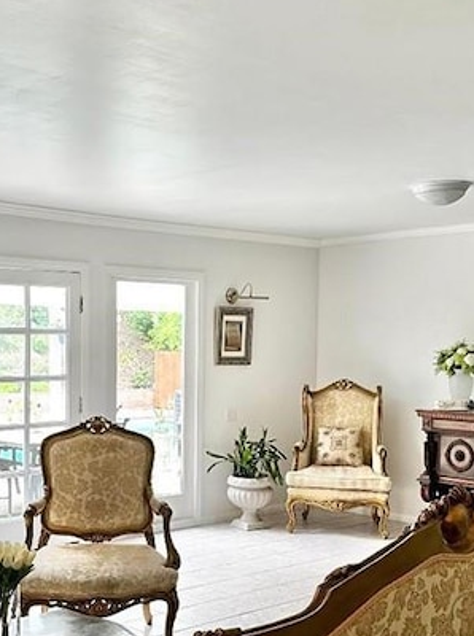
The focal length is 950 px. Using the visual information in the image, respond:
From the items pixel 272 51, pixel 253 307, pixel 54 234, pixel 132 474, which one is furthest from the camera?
pixel 253 307

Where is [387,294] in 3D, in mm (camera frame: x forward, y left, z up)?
(7810, -1206, 173)

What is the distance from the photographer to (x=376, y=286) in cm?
789

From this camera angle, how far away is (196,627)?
4.77 m

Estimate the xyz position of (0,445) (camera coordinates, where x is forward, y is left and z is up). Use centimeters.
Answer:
(621, 157, -85)

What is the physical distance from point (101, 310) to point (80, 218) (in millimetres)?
661

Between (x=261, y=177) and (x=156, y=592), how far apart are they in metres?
2.23

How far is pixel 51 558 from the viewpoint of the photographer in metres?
4.19

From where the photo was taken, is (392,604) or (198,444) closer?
(392,604)

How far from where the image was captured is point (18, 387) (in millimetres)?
6311

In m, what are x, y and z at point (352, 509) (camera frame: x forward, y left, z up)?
(7.26, -0.88, -1.48)

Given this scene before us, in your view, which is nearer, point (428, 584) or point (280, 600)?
point (428, 584)

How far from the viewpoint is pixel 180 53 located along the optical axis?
9.65ft

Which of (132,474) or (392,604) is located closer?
(392,604)

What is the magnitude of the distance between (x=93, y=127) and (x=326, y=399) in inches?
168

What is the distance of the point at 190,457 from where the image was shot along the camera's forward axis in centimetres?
735

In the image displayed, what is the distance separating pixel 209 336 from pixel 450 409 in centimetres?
191

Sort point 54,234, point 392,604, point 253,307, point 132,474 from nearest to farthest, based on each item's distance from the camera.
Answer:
point 392,604 < point 132,474 < point 54,234 < point 253,307

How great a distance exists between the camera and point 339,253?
8.18m

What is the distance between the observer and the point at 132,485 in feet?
15.9

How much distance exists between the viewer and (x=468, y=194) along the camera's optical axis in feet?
18.8

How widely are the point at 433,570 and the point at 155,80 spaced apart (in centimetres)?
205

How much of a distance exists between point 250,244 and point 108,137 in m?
3.73
